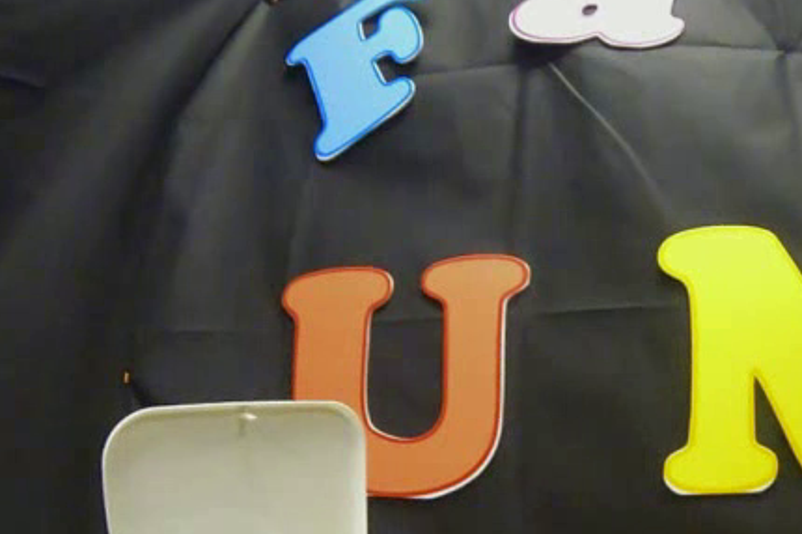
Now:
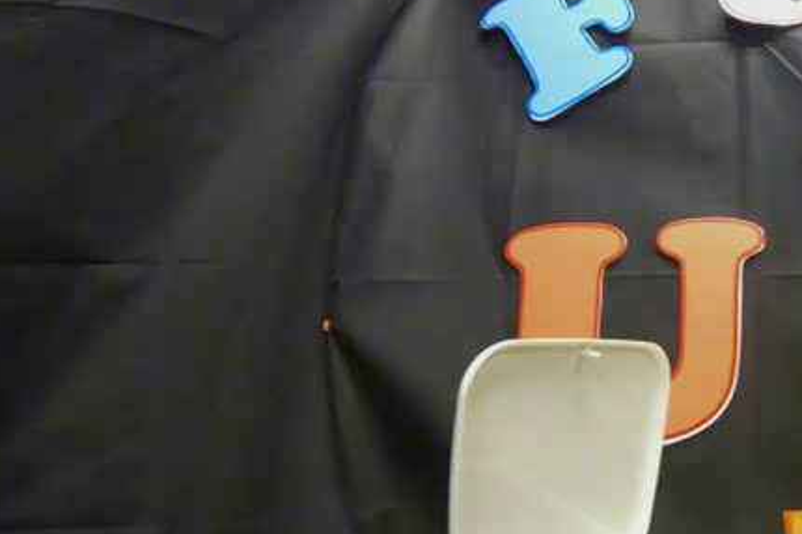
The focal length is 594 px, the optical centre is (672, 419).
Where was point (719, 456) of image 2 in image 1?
[489, 508]
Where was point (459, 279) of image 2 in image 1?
[240, 328]
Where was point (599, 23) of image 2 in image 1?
[389, 54]
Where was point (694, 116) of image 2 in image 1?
[469, 147]
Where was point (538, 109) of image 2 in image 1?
[322, 148]
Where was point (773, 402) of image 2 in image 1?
[540, 449]
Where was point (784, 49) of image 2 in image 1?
[567, 68]
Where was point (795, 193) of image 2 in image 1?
[563, 222]
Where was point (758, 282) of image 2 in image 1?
[522, 322]
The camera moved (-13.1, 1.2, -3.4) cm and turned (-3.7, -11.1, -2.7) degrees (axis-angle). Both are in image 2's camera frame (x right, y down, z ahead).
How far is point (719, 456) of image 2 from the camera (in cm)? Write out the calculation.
Same point in image 1: (489, 508)
Lens distortion: too large to triangulate
Depth ~ 64.7 cm
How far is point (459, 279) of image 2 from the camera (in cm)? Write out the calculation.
Same point in image 1: (240, 328)
Lens distortion: too large to triangulate
Depth ~ 69.0 cm
